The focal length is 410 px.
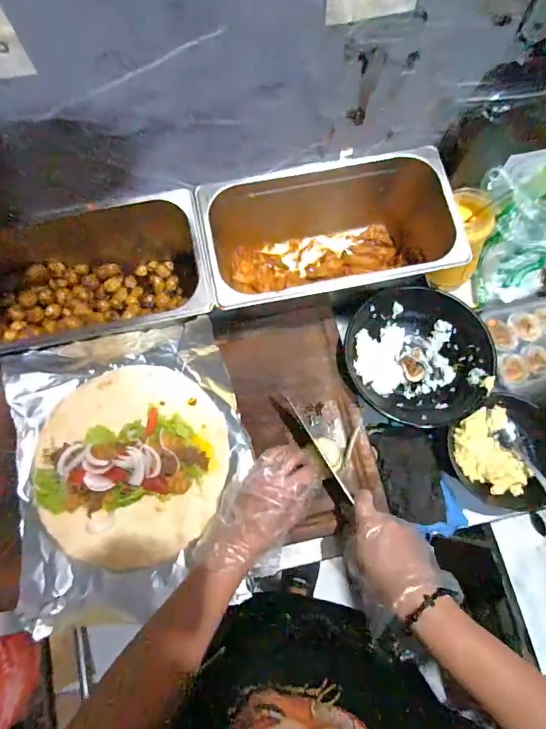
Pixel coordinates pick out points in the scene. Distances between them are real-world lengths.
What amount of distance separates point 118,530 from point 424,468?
15.86 inches

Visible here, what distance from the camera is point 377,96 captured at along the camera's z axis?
0.46 meters

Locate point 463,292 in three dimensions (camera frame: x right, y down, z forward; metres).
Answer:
(0.303, -0.114, 0.656)

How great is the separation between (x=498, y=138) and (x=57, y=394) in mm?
652

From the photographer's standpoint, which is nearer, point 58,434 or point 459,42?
point 459,42

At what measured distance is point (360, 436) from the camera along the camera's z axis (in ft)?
1.75

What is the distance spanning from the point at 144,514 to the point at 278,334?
0.955 feet

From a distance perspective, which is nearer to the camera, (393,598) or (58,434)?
(393,598)

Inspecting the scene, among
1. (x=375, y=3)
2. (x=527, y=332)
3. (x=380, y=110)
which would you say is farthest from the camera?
(x=527, y=332)

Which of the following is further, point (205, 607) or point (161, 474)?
point (161, 474)

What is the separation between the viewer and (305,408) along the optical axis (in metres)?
0.55

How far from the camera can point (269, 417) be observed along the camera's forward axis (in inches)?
21.58

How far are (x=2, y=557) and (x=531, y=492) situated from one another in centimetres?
68.7

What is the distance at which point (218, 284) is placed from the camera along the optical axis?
0.50 metres

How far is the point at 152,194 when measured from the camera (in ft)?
1.69

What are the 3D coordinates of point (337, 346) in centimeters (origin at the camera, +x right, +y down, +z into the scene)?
(8.9, -2.4, 56.9)

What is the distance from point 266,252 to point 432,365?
1.007ft

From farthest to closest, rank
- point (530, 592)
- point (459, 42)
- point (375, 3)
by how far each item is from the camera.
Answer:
1. point (530, 592)
2. point (459, 42)
3. point (375, 3)

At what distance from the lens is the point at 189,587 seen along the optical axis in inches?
16.50

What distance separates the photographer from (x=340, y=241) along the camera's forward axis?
2.181 ft

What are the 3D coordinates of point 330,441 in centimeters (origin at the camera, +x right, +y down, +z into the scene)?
(7.4, 10.0, 53.1)

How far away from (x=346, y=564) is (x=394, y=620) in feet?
0.27

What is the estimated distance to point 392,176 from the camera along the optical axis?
0.61 m
